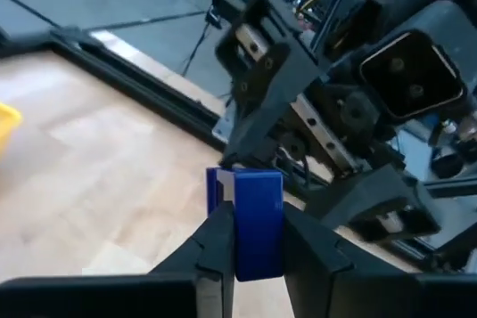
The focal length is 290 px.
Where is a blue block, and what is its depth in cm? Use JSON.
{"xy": [257, 224], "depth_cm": 8.8}
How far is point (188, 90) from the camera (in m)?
0.547
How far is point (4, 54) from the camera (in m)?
0.362
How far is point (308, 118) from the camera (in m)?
0.181
